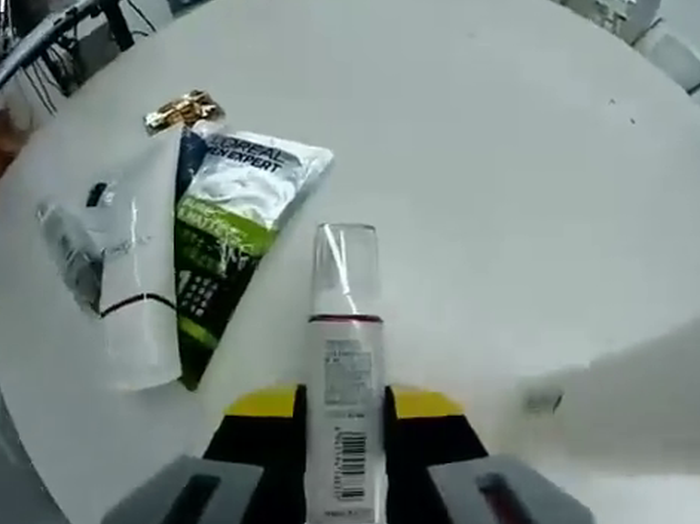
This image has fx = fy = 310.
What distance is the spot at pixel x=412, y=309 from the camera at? approx. 15.3 centimeters
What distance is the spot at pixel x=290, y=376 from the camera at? approx. 14.0 centimeters
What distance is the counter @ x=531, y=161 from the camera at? approx. 19.8 centimeters
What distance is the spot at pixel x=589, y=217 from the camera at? approx. 17.6 centimeters
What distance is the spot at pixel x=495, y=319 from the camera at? approx. 14.9 centimeters
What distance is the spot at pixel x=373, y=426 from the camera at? approx. 9.7 centimeters
